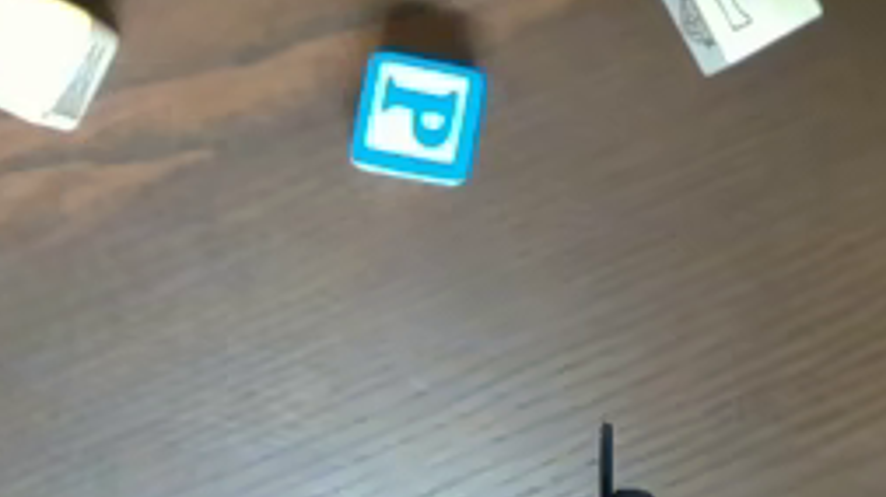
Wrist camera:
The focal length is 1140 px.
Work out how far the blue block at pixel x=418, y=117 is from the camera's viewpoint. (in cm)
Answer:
29.3cm
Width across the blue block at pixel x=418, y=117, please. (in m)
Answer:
0.030m
